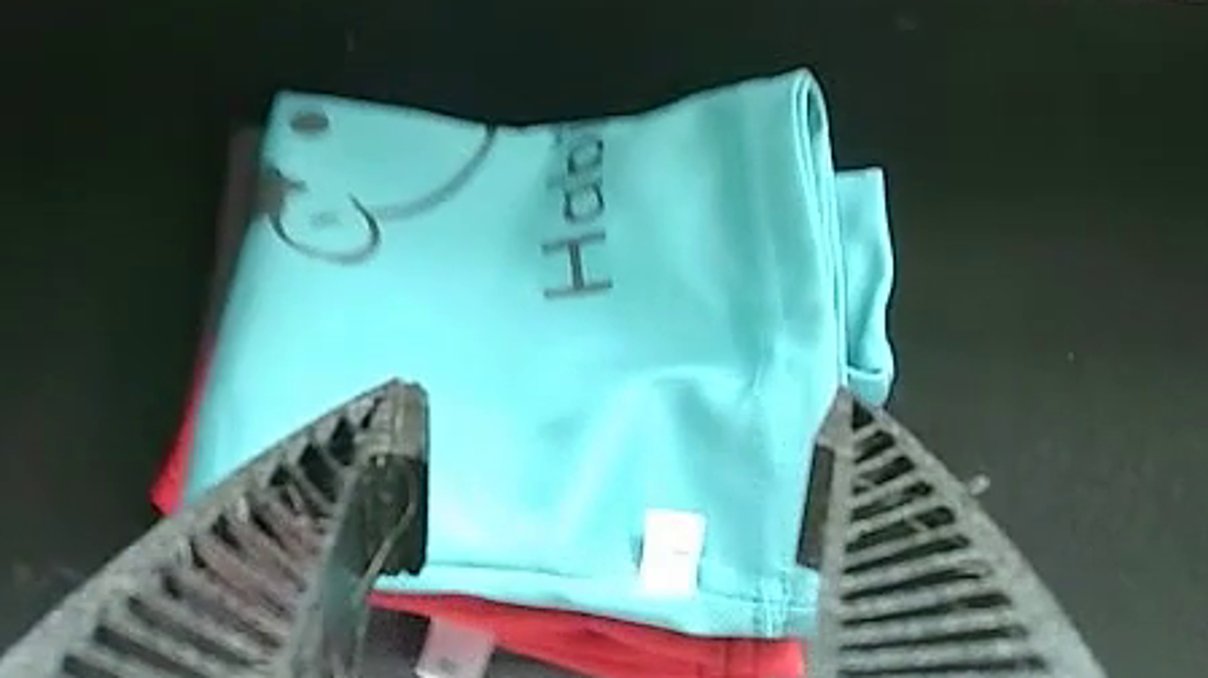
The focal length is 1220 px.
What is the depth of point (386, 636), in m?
0.300
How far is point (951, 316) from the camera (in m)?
0.390
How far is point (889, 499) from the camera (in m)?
0.109
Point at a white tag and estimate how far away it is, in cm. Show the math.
Location: (673, 539)
Endpoints: (666, 594), (677, 512)
Size in pixels = sqrt((677 - 666)**2 + (594 - 512)**2) = 83 px
Actual size ~ 1.9 cm
Distance = focal length * actual size / size in pixels = 1220 * 1.9 / 83 = 27.9 cm
